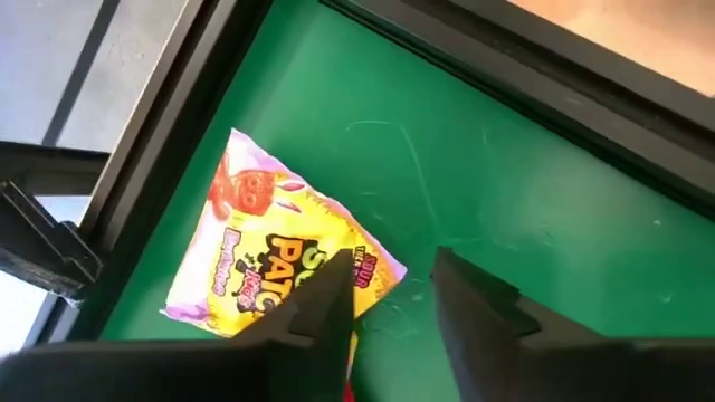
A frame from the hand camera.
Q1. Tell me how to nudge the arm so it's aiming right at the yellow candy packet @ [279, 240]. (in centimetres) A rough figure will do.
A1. Approximately 4 cm left and 0 cm up.

